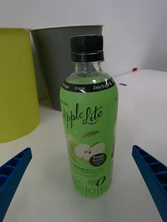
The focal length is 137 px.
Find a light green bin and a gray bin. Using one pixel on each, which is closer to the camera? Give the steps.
Light green bin: at (16, 83), depth ≈ 27.7 cm
Gray bin: at (55, 66), depth ≈ 35.1 cm
Comparison: 27.7 < 35.1
Answer: light green bin
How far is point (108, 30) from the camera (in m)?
0.587
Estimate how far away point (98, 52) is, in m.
0.117
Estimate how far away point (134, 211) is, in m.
0.178
